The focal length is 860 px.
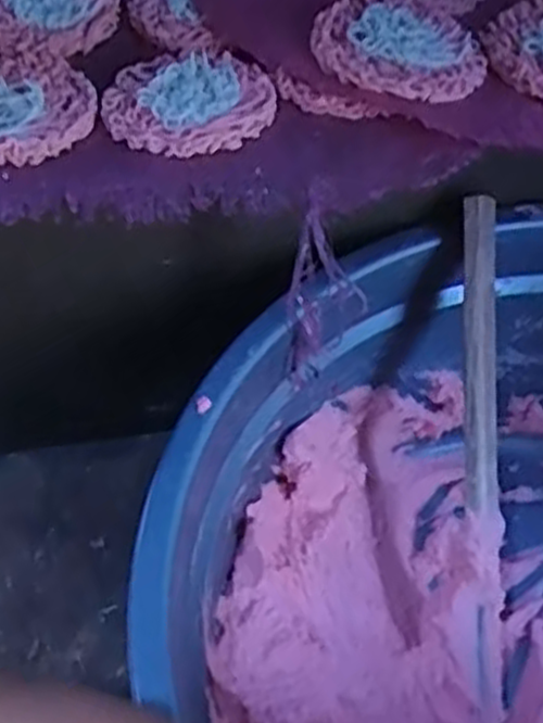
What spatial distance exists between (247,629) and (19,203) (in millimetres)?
222

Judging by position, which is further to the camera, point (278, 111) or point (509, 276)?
point (509, 276)

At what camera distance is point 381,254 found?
1.448 feet

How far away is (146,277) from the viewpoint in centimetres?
44.4

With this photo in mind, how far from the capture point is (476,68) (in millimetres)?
410

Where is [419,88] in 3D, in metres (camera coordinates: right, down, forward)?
(0.065, -0.121, 0.388)

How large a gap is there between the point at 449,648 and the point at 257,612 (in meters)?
0.10

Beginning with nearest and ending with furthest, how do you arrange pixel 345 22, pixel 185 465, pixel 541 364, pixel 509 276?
pixel 185 465 → pixel 345 22 → pixel 509 276 → pixel 541 364

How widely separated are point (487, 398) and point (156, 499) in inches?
7.08

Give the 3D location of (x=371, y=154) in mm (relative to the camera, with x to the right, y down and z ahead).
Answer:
(43, -91, 382)

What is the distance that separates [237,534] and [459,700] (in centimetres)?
14.3

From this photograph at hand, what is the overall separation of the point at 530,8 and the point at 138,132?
0.21 metres

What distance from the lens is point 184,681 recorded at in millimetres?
344

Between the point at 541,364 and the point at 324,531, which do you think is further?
the point at 541,364

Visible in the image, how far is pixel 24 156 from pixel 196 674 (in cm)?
23.6

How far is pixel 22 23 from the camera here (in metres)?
0.42

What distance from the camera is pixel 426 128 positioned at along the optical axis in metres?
0.38

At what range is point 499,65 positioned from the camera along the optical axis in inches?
16.26

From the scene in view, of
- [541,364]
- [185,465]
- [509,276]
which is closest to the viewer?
[185,465]

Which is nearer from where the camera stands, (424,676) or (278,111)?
(278,111)

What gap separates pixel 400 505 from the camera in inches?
20.90

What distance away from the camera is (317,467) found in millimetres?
459

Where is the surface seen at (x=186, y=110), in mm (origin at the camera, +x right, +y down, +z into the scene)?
(-39, -114, 384)
